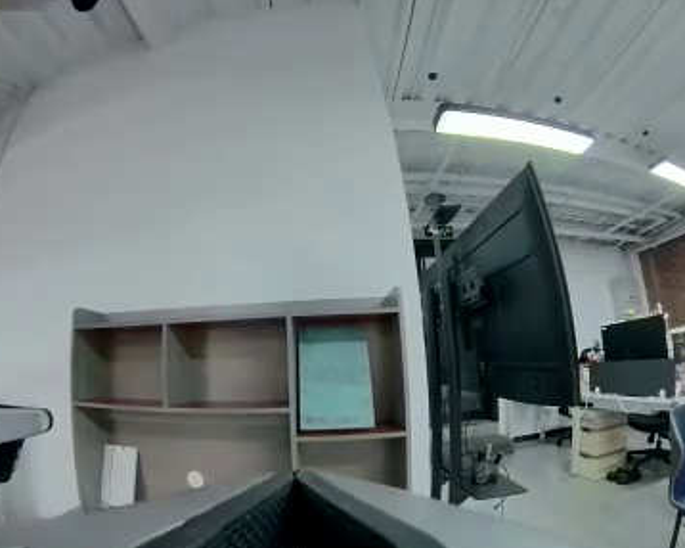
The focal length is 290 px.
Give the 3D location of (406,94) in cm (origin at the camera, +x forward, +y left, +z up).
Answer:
(194.0, -47.0, 126.6)

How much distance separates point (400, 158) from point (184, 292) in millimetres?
2289

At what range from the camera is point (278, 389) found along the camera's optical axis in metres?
0.701

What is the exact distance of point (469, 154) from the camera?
8.229 feet

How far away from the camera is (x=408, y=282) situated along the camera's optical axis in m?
0.815

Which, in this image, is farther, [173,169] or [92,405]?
[173,169]

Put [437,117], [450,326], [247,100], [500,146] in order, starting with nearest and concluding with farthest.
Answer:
[247,100] → [450,326] → [437,117] → [500,146]

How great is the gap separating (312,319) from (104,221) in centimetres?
81.9

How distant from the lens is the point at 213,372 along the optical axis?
0.702 meters

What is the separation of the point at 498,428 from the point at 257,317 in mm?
3661

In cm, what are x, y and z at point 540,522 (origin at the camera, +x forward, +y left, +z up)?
(132.1, -140.8, -155.2)

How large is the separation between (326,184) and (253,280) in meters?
0.369

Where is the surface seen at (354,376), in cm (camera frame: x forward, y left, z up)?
(65.9, -3.4, -24.3)

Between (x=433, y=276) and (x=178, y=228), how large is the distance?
1.220 metres

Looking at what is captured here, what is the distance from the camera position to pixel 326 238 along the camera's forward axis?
2.732 feet

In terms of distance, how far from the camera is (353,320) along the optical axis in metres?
0.723

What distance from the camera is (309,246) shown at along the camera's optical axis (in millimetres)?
821

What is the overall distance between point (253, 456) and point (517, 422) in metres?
3.673

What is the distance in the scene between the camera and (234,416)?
2.178ft

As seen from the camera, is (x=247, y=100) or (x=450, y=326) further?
(x=450, y=326)

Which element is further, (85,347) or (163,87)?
(163,87)

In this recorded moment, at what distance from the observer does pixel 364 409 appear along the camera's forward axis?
2.017 ft

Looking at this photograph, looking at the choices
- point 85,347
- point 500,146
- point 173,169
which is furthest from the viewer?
point 500,146
